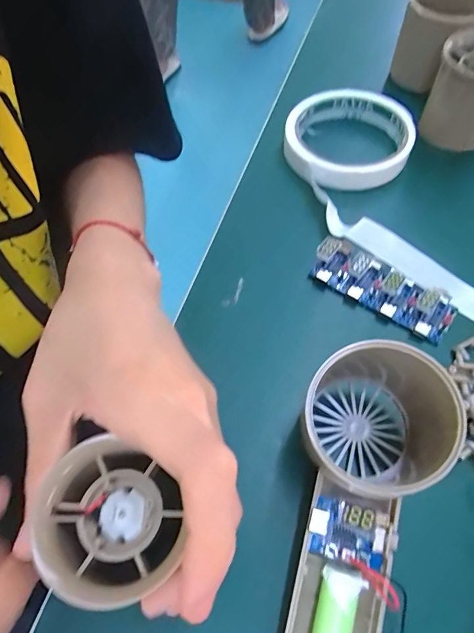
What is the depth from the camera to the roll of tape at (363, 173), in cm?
28.2
